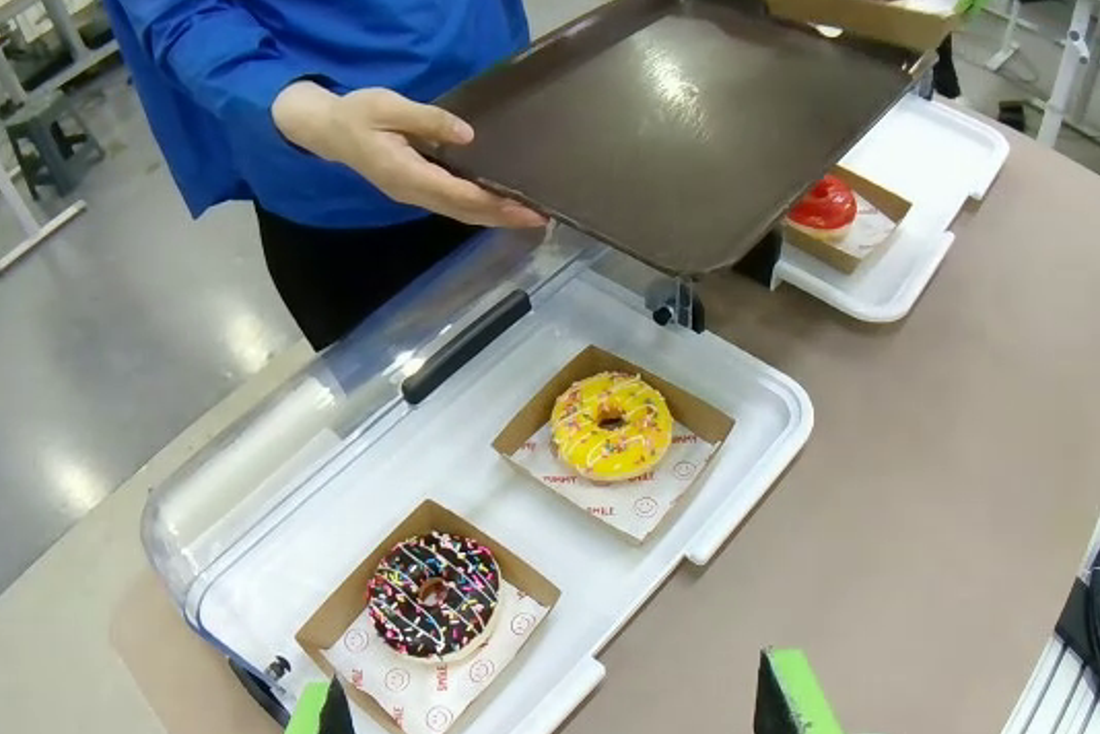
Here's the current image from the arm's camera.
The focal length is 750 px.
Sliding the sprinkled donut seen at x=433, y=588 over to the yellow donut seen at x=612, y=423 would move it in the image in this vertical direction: up.
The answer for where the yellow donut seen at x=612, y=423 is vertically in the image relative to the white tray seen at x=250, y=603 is up.
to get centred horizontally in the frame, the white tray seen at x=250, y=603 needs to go right.
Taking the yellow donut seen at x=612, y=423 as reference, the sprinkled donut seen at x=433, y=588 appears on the left side in the photo.
